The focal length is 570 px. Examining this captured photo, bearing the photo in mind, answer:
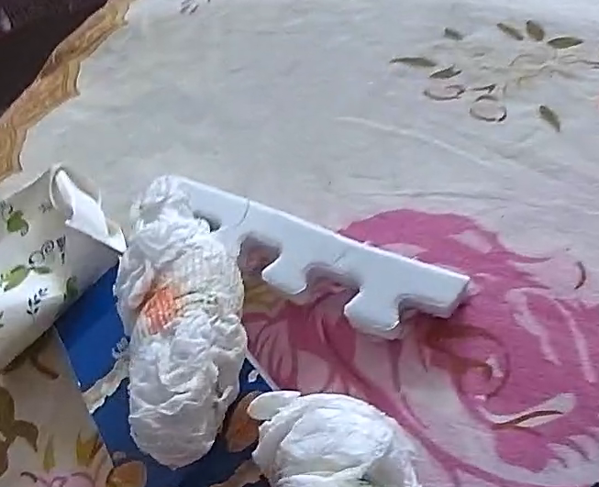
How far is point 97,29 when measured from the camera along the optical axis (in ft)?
1.255

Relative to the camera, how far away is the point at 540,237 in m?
0.167

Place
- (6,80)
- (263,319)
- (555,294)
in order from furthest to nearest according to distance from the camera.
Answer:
1. (6,80)
2. (263,319)
3. (555,294)

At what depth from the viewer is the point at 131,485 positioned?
0.497ft

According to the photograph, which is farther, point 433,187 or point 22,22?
point 22,22

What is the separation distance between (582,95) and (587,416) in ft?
0.404

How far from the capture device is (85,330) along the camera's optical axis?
7.63 inches

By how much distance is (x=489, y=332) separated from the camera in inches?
6.14

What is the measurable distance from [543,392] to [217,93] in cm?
20.2

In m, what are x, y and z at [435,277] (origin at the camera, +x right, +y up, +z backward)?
(0.039, -0.009, -0.160)

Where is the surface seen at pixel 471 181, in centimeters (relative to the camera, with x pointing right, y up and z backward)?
(5.8, 2.3, -18.8)

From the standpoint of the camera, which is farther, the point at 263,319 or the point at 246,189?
the point at 246,189

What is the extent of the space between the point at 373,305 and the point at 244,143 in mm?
110

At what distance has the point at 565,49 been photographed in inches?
8.08

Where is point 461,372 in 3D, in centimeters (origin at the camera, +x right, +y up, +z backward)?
(4.6, -3.6, -15.2)

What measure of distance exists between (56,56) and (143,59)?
0.128m

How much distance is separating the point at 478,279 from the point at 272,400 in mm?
74

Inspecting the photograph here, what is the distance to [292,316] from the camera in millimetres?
185

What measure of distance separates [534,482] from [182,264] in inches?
4.43

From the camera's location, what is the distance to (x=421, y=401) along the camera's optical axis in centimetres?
15.2

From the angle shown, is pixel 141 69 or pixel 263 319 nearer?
pixel 263 319

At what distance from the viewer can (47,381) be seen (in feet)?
0.692

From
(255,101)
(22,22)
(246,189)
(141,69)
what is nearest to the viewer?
(246,189)
